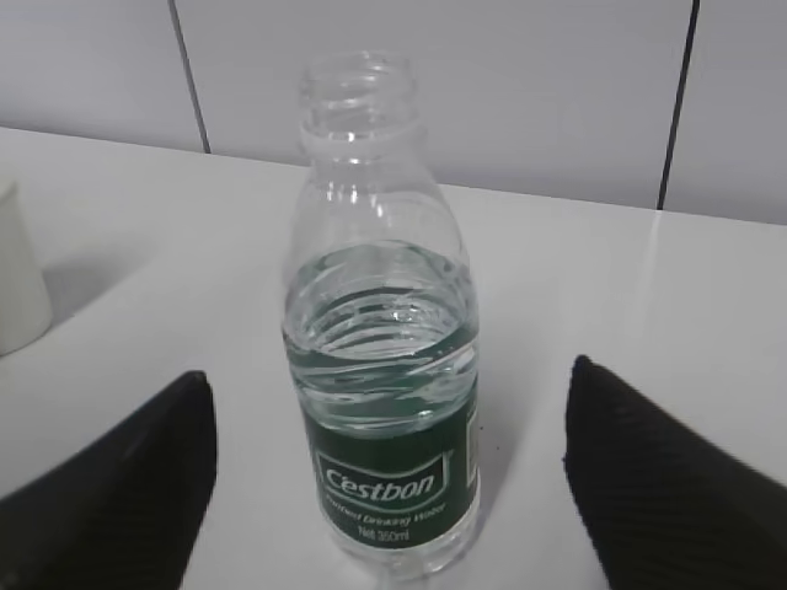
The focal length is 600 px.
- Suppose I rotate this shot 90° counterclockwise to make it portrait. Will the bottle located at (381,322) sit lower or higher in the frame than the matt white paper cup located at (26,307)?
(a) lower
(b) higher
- b
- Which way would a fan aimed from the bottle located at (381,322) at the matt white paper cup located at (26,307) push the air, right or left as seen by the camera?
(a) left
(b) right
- a
